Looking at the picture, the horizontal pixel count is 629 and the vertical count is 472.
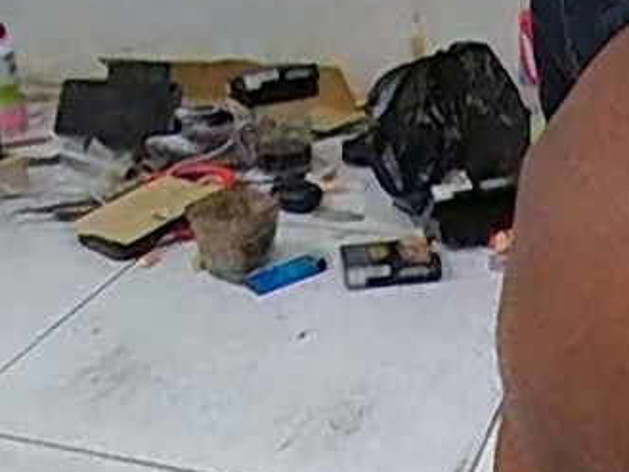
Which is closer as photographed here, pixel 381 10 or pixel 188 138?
pixel 188 138

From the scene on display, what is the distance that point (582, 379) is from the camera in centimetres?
21.9

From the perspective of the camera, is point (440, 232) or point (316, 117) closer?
point (440, 232)

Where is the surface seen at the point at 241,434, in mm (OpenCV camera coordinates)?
(-53, 146, 801)

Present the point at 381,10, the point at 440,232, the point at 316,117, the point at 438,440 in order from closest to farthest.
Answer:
the point at 438,440, the point at 440,232, the point at 316,117, the point at 381,10

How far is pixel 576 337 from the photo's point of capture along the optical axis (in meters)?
0.219

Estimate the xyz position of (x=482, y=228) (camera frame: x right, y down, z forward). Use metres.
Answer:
(0.163, -0.008, 1.051)

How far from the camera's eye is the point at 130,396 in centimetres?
87.2

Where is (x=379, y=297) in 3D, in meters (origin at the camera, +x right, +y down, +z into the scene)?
(0.058, 0.055, 0.975)

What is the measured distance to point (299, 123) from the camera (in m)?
1.315

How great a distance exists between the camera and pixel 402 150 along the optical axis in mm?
1095

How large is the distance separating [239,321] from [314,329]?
0.071 m

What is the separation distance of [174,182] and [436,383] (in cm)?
50.0

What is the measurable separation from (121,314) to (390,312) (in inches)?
9.76

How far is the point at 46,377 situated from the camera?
2.971 feet

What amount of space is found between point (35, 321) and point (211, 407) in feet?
0.795

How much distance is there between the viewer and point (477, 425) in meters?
0.769

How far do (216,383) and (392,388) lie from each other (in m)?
0.147

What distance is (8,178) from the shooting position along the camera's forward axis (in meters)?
1.285

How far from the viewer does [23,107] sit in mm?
1577

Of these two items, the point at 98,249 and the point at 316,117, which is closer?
the point at 98,249

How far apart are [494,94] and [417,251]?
21.9 cm

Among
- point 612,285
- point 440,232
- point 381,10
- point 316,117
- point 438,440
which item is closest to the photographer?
point 612,285
